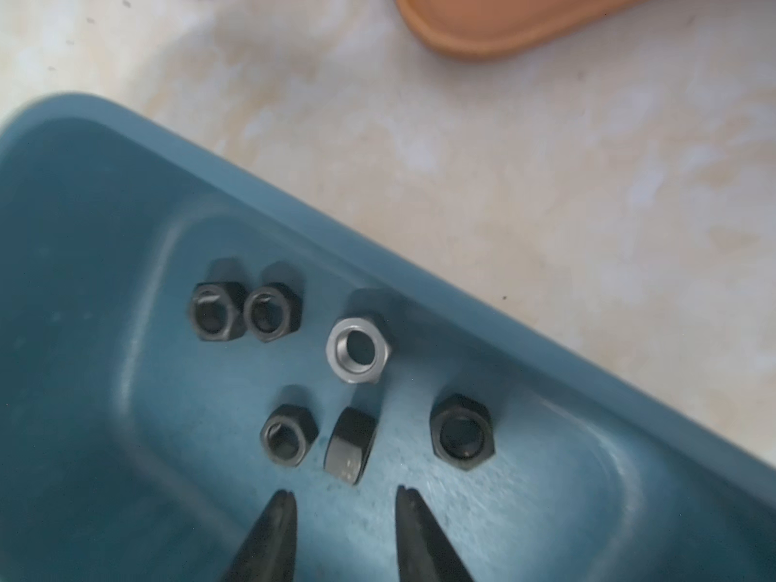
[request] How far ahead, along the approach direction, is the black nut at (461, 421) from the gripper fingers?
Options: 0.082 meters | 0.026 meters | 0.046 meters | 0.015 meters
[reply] 0.026 meters
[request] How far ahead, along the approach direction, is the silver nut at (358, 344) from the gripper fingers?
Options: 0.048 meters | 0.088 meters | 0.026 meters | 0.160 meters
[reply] 0.048 meters
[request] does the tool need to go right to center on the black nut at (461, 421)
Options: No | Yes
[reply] Yes
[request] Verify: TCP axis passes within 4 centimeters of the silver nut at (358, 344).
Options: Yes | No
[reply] Yes
